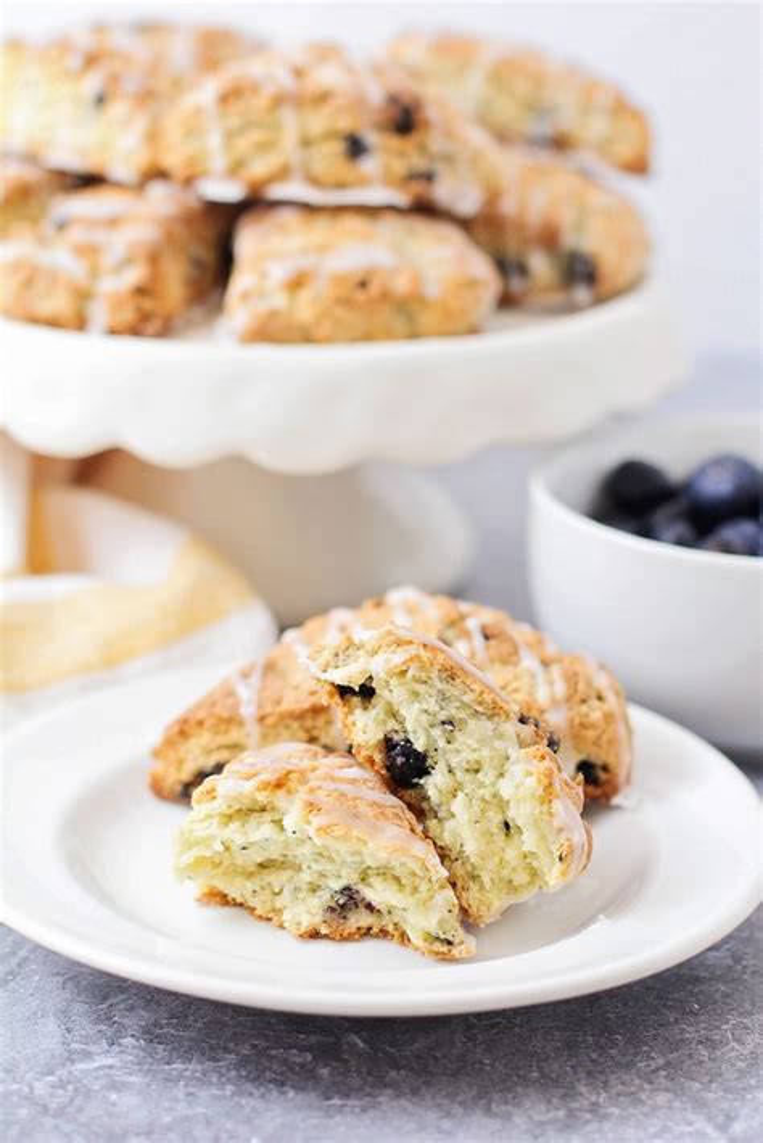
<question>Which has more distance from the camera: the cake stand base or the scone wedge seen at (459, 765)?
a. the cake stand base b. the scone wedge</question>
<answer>a</answer>
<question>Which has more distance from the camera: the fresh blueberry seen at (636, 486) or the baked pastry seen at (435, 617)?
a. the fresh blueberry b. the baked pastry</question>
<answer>a</answer>
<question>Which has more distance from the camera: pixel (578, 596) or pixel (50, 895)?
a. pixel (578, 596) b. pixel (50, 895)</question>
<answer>a</answer>
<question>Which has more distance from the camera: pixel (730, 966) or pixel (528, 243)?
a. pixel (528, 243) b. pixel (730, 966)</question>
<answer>a</answer>
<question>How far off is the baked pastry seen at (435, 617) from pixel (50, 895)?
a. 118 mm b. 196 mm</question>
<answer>a</answer>
